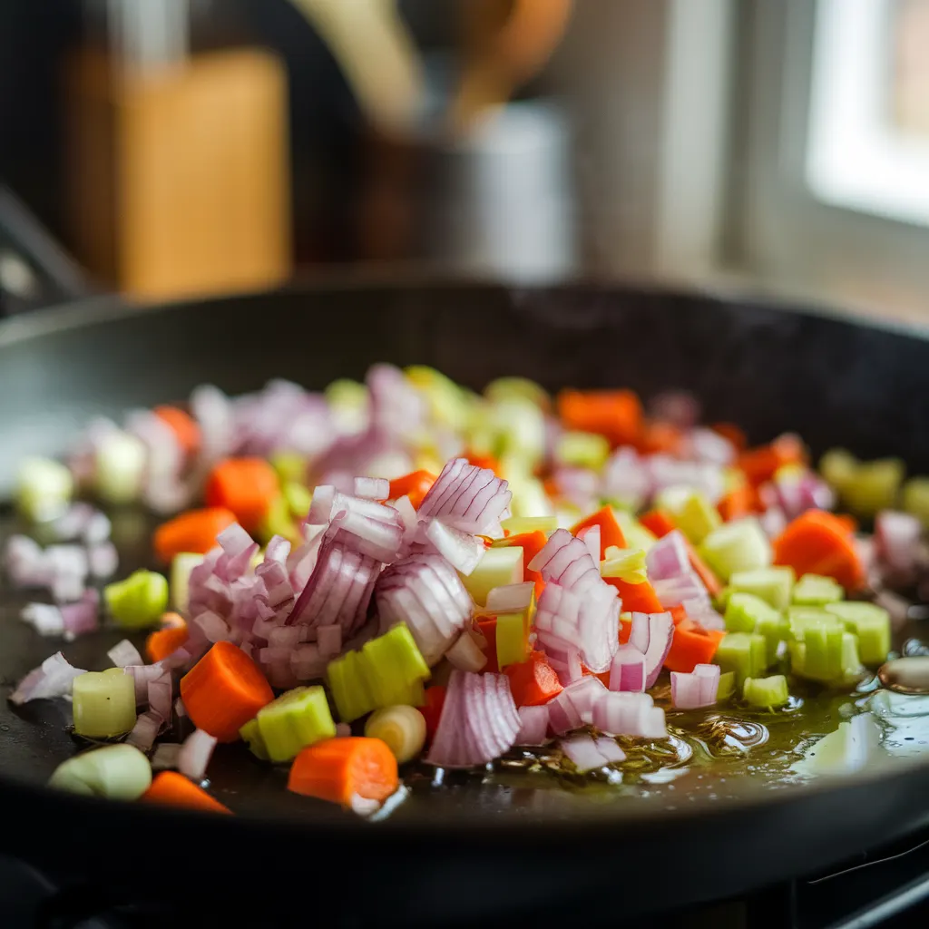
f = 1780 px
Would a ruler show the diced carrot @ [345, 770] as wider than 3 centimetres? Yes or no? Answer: No
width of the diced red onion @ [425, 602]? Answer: ~2.0 centimetres
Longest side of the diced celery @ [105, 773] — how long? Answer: ~2.0 centimetres
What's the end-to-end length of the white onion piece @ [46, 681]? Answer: ~1.7 centimetres
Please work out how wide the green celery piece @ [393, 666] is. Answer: ~1.7 centimetres
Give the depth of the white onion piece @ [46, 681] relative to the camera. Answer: ~39.9 centimetres
